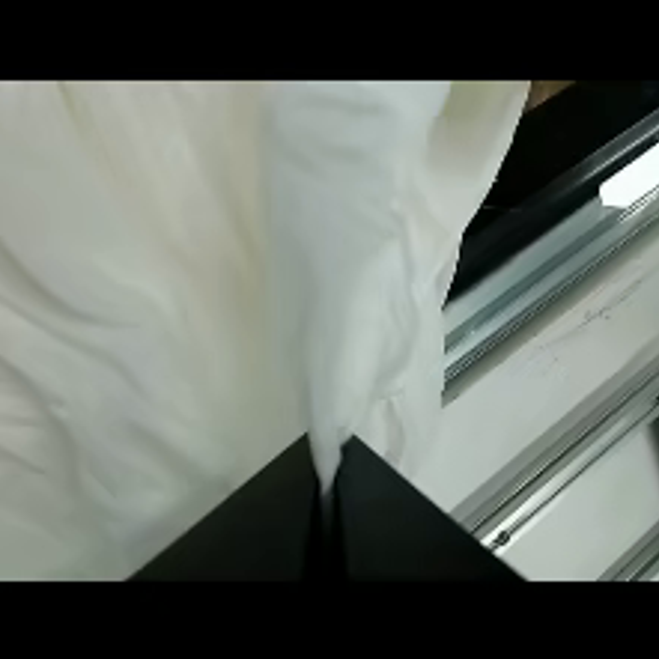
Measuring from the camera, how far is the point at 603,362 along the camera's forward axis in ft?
1.42

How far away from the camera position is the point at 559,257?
404mm

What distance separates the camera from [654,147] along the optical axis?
1.386 ft

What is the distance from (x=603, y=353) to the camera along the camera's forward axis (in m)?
0.43

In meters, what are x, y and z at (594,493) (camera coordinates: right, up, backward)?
(0.166, -0.103, -0.452)

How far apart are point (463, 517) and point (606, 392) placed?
0.12 metres

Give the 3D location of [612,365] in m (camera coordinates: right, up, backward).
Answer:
(0.171, -0.022, -0.437)

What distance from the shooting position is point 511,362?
0.40 metres

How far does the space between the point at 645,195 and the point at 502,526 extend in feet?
0.69

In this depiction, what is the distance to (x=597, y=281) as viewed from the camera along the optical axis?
42.0 cm

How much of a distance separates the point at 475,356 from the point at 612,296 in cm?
10.1

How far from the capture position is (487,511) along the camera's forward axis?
0.41m

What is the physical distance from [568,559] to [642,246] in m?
0.20

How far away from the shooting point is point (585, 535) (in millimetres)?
458

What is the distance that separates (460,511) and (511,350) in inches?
3.74

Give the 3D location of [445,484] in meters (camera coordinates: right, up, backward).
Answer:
(0.064, -0.085, -0.394)

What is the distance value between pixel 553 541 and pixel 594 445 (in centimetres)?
6.4

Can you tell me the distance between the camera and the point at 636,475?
0.47 m
